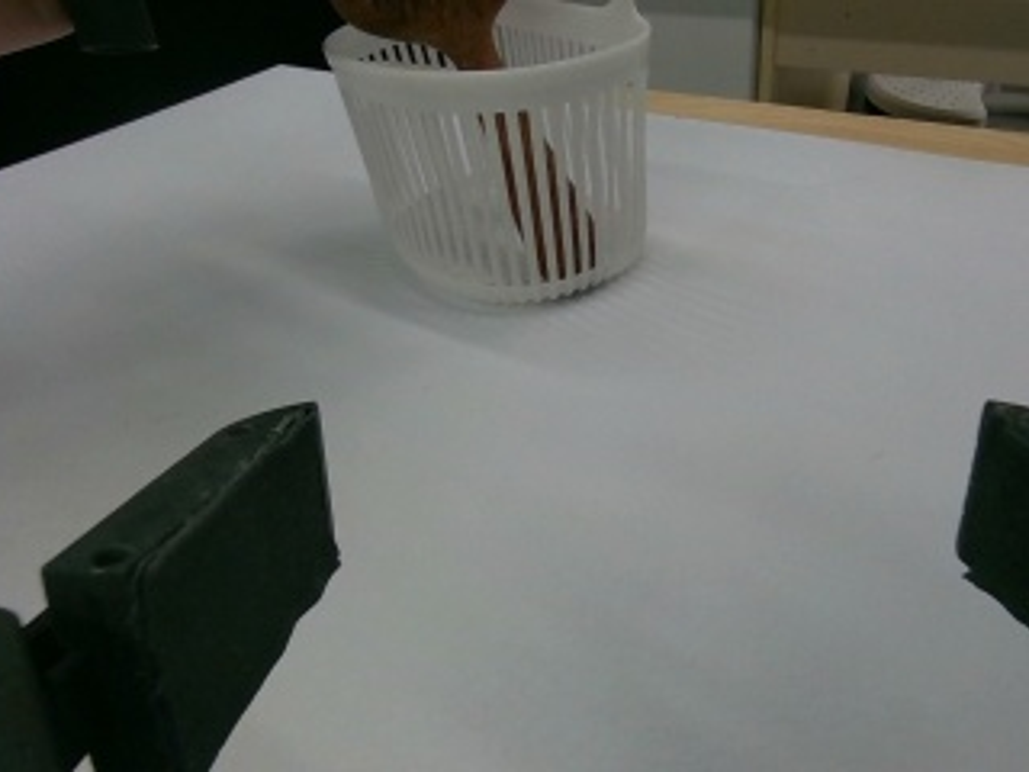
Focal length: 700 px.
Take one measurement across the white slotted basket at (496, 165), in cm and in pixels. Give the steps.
Actual size: about 11.0 cm
Opposite edges: (361, 152), (644, 152)
Size in pixels = 644 - 361 = 283 px
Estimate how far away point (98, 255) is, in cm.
36.6
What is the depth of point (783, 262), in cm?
29.6
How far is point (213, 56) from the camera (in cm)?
78.5
